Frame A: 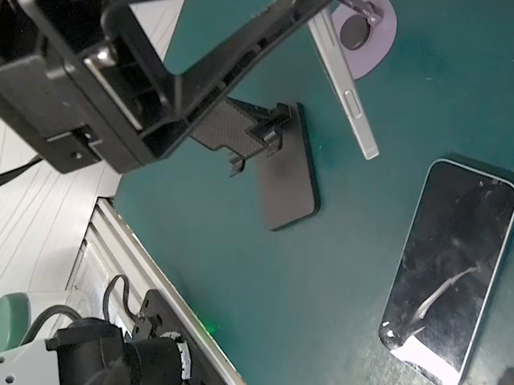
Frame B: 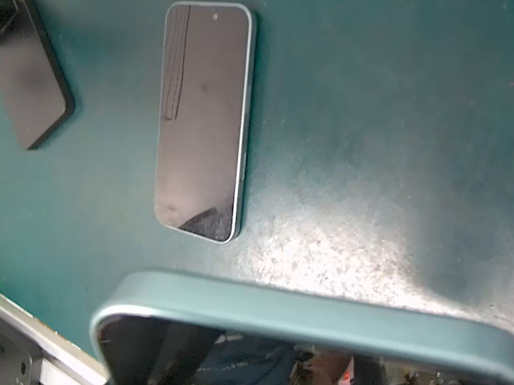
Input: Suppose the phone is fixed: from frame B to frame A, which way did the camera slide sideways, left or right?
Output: Left.
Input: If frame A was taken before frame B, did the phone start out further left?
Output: No.
